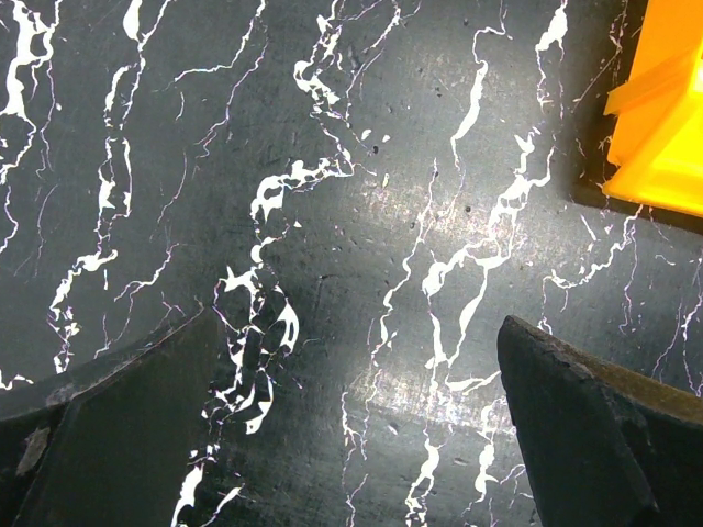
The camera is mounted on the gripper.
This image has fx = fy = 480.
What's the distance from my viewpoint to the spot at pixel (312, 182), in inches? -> 10.8
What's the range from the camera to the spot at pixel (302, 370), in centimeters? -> 27.5
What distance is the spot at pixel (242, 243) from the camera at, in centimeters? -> 27.3
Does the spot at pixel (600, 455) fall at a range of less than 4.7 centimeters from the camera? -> no
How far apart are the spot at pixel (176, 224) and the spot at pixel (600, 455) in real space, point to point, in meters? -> 0.243
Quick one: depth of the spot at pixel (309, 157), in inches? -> 10.7
